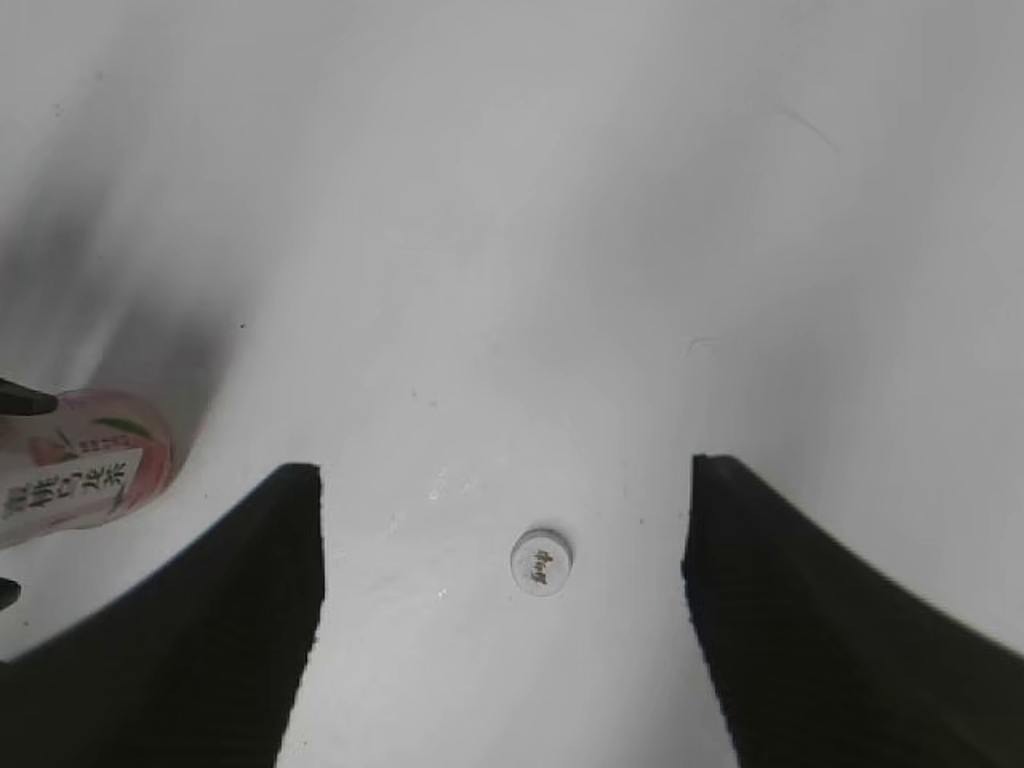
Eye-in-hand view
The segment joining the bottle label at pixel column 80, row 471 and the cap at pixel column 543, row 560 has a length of 20.8 cm.
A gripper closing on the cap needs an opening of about 3.0 cm.
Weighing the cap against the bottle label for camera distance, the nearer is the bottle label.
